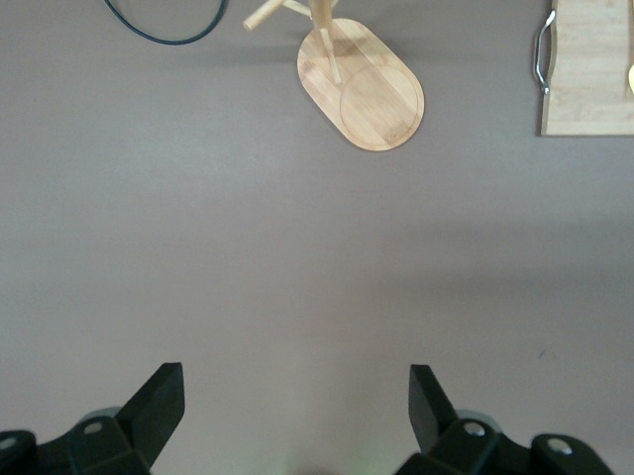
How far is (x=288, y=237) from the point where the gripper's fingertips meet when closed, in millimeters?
472

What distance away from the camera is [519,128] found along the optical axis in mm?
589

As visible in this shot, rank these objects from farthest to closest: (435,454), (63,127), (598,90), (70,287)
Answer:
(70,287) → (63,127) → (598,90) → (435,454)

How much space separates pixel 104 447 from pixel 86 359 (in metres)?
0.702

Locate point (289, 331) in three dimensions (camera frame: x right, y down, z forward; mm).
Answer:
(-52, 152, 653)

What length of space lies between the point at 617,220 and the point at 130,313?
818mm

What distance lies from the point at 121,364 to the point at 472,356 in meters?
0.610

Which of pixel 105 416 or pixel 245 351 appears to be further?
pixel 245 351

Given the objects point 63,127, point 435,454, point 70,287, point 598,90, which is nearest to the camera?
point 435,454

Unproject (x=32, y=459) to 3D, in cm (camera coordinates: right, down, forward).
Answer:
(-7.3, 5.6, 9.7)

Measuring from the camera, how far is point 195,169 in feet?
2.033

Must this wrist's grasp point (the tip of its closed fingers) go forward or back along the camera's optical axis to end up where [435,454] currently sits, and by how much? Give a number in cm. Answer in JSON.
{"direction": "back", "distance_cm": 7.3}

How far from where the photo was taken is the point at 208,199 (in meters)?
0.626

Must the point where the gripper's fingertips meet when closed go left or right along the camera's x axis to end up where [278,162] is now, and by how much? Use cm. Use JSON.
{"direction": "left", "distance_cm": 5.6}

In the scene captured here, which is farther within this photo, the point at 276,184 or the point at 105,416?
the point at 276,184

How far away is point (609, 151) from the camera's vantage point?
1.933 feet

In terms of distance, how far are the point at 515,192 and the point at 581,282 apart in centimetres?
18.6

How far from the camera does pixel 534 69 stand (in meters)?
0.576

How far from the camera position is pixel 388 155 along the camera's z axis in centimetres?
60.4

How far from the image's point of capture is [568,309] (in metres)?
0.628

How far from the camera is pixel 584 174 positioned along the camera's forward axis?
1.954 feet

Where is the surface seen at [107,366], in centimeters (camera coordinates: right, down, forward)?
(-37.8, 22.2, 67.7)

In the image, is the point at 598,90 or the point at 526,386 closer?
the point at 598,90

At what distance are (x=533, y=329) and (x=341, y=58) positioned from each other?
535mm

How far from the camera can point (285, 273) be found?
2.095ft

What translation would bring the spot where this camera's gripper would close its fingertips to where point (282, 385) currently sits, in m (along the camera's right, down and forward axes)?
(-0.055, 0.189, 0.504)

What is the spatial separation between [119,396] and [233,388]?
0.688ft
